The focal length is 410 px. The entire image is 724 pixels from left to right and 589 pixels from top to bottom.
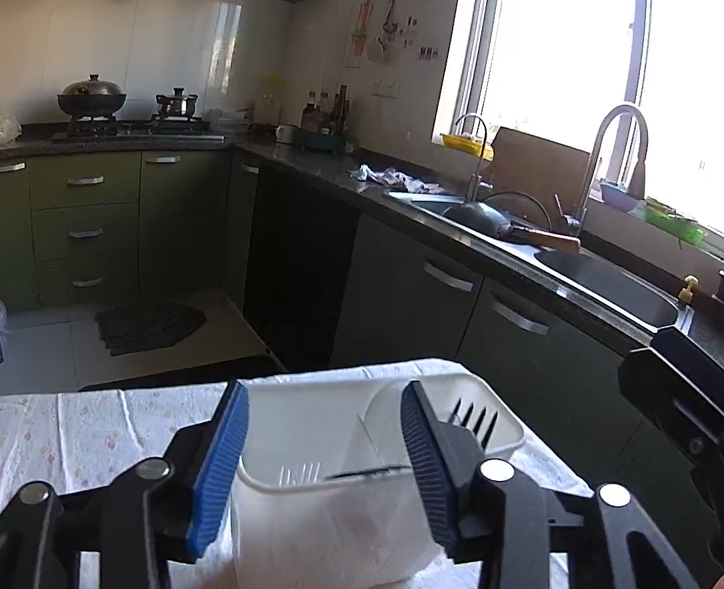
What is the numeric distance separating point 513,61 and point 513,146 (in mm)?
395

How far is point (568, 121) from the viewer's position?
1207mm

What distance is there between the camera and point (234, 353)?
1.610 metres

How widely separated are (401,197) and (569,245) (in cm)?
46.1

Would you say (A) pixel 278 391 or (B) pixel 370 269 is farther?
(B) pixel 370 269

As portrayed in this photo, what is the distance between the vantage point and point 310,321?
131.5cm

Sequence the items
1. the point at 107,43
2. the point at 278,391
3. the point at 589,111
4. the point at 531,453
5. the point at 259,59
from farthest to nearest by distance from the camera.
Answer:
the point at 259,59, the point at 107,43, the point at 589,111, the point at 531,453, the point at 278,391

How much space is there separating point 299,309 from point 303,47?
1532 mm

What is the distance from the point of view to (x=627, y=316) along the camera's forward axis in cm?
62.3

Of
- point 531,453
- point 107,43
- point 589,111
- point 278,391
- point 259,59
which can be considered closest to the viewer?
point 278,391

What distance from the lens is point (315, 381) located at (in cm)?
20.0

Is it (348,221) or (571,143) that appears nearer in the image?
(348,221)

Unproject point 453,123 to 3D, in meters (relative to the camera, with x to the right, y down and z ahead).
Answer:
(0.380, -0.682, 1.528)

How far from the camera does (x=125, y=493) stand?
0.064 metres

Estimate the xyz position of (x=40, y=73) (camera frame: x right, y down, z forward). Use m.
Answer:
(-1.500, -1.070, 1.286)

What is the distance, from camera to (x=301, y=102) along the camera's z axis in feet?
6.564

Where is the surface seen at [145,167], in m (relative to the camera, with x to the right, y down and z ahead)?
(-0.856, -0.512, 1.417)

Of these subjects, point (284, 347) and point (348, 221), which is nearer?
point (348, 221)

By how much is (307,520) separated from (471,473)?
10.2cm

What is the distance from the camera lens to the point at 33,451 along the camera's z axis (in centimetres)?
25.1

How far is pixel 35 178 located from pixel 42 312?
607mm

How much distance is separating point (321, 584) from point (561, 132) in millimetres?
1466

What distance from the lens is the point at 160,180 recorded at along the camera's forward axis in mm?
1484
